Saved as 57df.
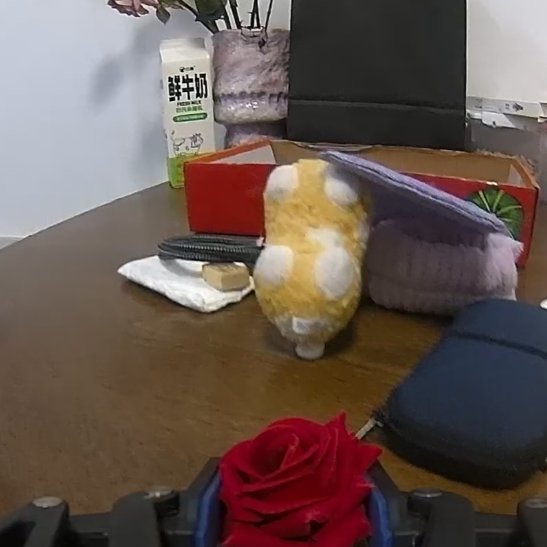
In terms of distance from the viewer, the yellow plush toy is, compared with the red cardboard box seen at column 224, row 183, closer.
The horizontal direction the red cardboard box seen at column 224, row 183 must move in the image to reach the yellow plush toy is right.
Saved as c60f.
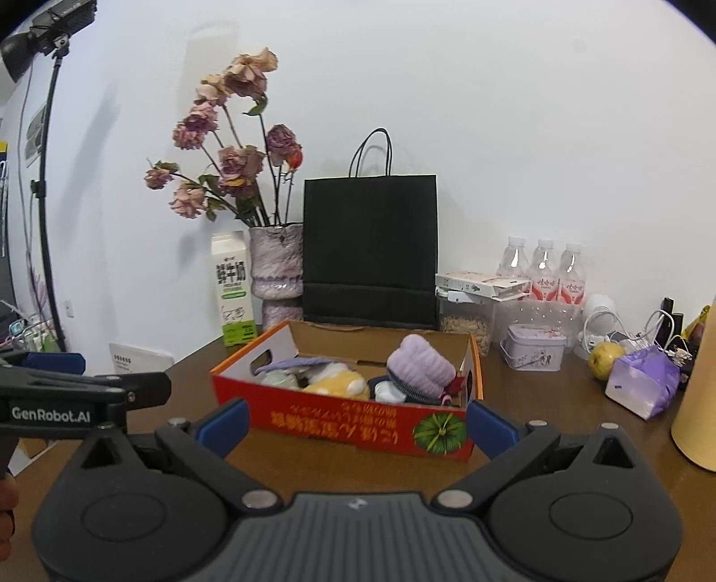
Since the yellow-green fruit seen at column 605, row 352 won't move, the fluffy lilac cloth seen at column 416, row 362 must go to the right in the image to meet it.
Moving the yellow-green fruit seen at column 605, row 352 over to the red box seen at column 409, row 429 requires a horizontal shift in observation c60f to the left.
